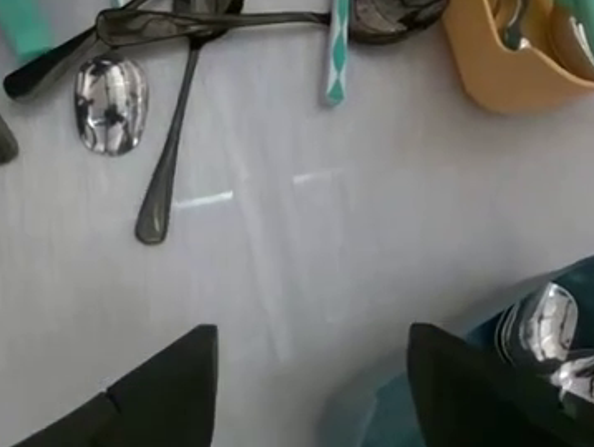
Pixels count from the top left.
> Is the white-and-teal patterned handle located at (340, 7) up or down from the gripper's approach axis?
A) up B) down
A
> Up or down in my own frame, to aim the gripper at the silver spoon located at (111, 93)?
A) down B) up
B
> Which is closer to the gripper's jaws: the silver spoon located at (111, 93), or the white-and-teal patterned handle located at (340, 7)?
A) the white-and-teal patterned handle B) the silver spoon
B
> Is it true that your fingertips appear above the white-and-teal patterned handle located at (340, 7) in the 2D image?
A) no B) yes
A
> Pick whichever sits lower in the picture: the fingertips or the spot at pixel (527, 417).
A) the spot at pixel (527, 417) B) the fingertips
A
